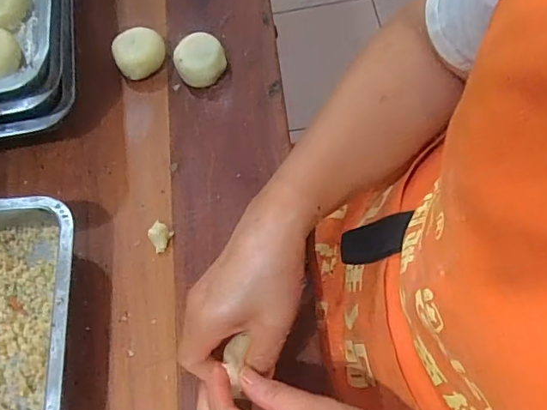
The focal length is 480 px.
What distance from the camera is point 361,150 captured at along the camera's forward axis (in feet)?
1.173

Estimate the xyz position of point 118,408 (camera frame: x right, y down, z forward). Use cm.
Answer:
(-12.8, 16.9, 37.7)

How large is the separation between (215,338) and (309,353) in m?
0.111

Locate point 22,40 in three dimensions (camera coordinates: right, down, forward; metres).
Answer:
(-0.263, -0.172, 0.489)

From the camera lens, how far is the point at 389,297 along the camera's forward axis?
0.375 meters

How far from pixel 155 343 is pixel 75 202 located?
0.166 meters

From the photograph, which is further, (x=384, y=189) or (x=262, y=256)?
(x=384, y=189)

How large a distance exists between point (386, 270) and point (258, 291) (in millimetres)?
113

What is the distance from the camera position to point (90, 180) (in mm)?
474

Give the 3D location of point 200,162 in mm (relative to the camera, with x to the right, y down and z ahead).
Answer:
(-75, -42, 483)

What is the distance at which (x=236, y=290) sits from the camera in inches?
12.47

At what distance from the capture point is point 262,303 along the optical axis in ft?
1.046

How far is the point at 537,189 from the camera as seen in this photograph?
201mm

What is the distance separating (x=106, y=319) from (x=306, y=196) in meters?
0.218

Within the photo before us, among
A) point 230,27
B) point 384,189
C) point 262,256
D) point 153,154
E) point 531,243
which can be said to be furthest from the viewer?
point 230,27

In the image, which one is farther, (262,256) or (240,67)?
(240,67)

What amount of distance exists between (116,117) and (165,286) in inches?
7.86

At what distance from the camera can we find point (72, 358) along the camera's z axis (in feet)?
1.285

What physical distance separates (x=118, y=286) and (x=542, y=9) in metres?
0.359

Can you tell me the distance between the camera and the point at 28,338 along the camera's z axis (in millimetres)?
388

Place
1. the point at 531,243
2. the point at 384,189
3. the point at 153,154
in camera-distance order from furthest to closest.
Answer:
the point at 153,154 > the point at 384,189 > the point at 531,243

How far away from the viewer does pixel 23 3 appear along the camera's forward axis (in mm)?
491

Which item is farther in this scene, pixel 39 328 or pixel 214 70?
pixel 214 70
